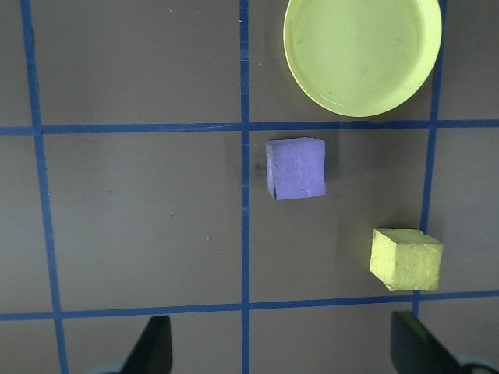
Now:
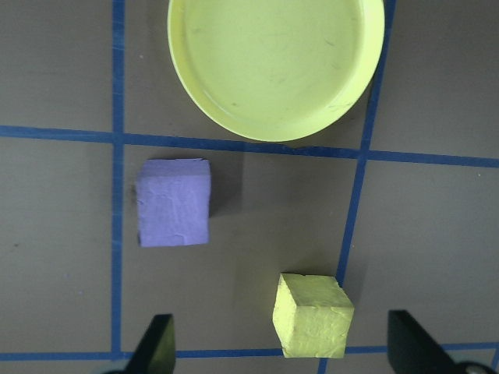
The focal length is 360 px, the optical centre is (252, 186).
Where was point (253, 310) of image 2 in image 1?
[353, 262]
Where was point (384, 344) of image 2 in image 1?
[463, 290]
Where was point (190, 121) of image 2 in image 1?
[297, 109]
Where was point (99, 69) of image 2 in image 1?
[231, 77]
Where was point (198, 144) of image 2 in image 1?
[304, 126]
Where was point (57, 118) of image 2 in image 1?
[202, 115]
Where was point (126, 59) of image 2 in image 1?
[250, 67]
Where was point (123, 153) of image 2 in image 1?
[249, 137]
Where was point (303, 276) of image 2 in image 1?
[393, 229]
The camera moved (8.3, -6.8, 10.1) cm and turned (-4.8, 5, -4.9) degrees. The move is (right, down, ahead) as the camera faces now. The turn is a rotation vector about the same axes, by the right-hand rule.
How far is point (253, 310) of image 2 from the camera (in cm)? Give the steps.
Same point in image 1: (353, 262)
Lens distortion: small
With the camera's turn undone = (353, 262) rotated by (4.8, -5, 4.9) degrees = (313, 237)
Disparity in y = 237 - 310 = -73 px
Pixels from centre = 237 - 186 = 51 px
Depth = (focal length * move down - pixels from centre * move ahead) / disparity = (360 * (-6.8) - 51 * 10.1) / (-73) = (-2448 - 515.1) / (-73) = -2963.1 / (-73) = 40.6 cm
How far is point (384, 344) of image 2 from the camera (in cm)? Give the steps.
Same point in image 1: (463, 290)
Lens distortion: small
With the camera's turn undone = (463, 290) rotated by (4.8, -5, 4.9) degrees = (411, 269)
Disparity in y = 269 - 344 = -75 px
Pixels from centre = 269 - 186 = 83 px
Depth = (focal length * move down - pixels from centre * move ahead) / disparity = (360 * (-6.8) - 83 * 10.1) / (-75) = (-2448 - 838.3) / (-75) = -3286.3 / (-75) = 43.8 cm
